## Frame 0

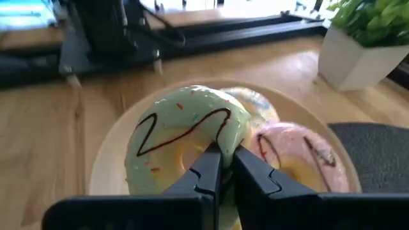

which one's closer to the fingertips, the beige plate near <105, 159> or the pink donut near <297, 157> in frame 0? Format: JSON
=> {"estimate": "pink donut"}
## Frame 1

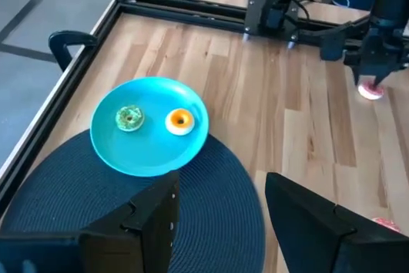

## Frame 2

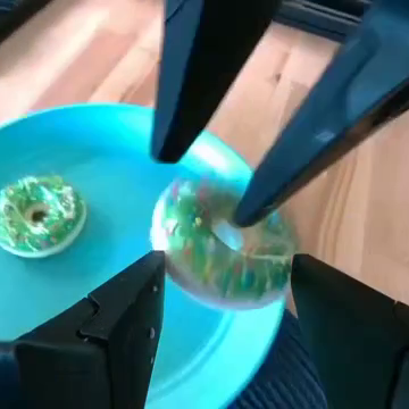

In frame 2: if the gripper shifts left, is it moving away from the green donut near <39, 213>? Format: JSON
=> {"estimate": false}
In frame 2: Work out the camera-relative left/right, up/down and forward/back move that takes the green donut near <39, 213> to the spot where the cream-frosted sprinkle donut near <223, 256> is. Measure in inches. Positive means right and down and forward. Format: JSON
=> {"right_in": 3.8, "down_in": 0.4, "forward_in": -3.9}
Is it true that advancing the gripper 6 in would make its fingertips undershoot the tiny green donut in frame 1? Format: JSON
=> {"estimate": true}
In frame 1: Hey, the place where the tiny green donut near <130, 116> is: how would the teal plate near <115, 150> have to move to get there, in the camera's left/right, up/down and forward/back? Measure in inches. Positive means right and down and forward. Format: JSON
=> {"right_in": 0.9, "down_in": -2.4, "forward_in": 0.6}
